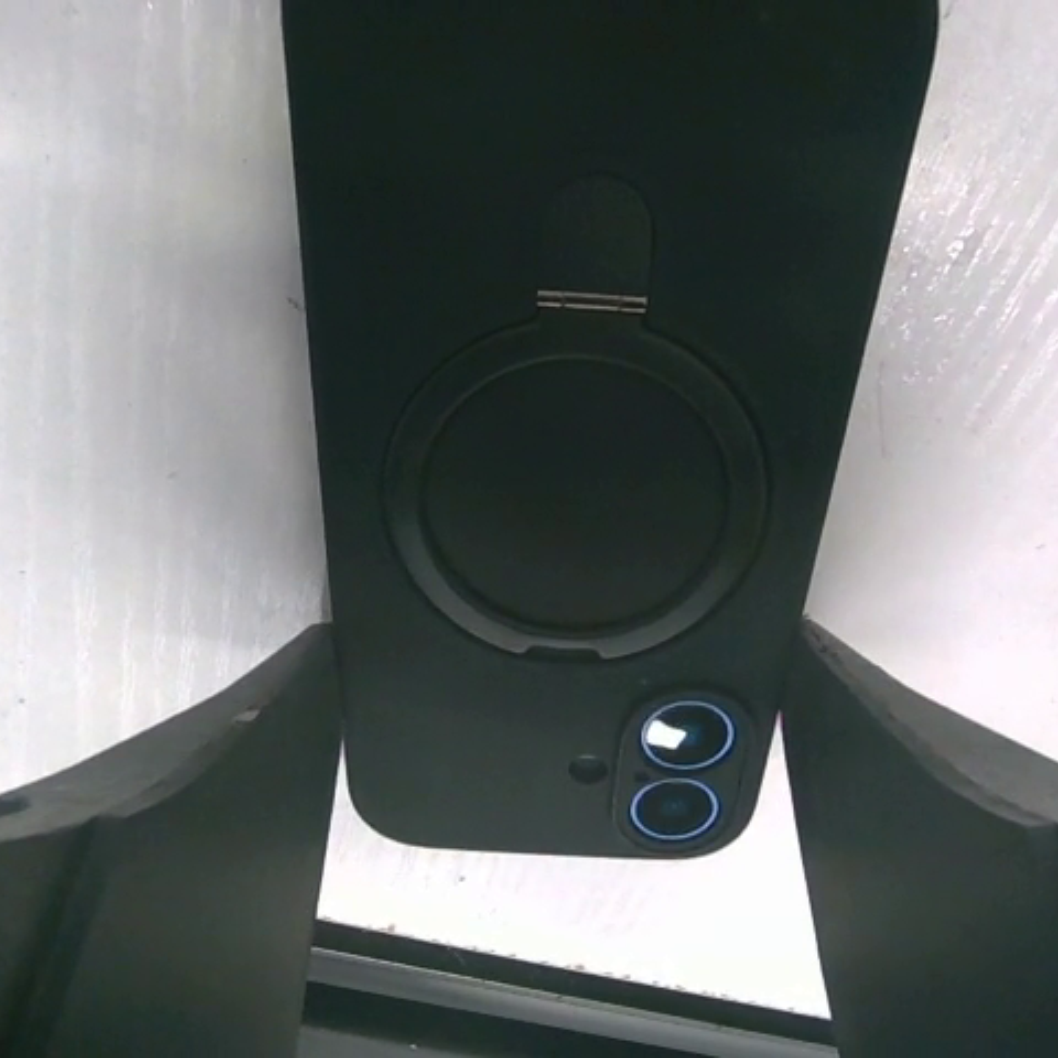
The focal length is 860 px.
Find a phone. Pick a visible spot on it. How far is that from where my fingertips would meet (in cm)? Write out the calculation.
Where the fingertips would meet: pixel (567, 642), depth ≈ 14.9 cm
Phone: pixel (596, 221), depth ≈ 10.6 cm
Forward = object depth - fingertip depth = 10.6 - 14.9 = -4.3 cm
Right of the fingertips ≈ 0.4 cm
Down from the fingertips ≈ -5.7 cm
Total distance = sqrt(forward^2 + right^2 + down^2) = sqrt((-4.3)^2 + 0.4^2 + (-5.7)^2) = 7.2 cm
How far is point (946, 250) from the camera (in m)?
0.121
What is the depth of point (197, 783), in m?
0.083
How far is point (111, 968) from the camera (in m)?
0.068
